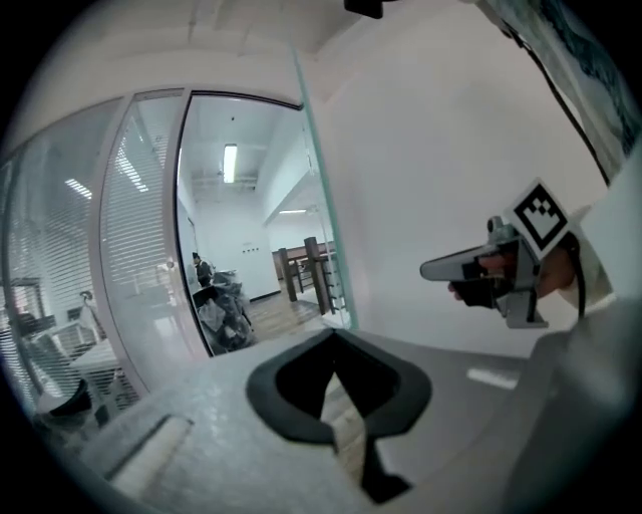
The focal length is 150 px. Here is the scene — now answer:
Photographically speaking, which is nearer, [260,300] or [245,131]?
[245,131]

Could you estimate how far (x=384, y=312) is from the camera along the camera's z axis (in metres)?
1.043

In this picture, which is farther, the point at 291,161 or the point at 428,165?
the point at 291,161

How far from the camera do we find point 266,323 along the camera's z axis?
2.200 m

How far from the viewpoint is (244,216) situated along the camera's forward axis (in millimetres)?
3811

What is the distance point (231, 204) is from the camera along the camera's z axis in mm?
3616

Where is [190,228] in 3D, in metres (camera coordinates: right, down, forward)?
(-2.722, -0.498, 2.403)

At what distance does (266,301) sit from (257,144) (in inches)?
136.65

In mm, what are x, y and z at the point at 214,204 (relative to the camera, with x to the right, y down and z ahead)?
(-2953, -1298, 3357)

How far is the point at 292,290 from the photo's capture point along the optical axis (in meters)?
3.168

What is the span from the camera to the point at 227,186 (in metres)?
3.349

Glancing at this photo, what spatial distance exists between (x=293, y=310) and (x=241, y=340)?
1158mm

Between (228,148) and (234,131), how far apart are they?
0.619 meters

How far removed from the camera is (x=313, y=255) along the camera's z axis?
205.5cm

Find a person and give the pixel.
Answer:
(200, 268)

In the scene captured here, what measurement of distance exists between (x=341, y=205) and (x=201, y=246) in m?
3.843

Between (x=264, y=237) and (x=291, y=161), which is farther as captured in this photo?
(x=264, y=237)

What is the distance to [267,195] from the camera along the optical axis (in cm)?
320.8
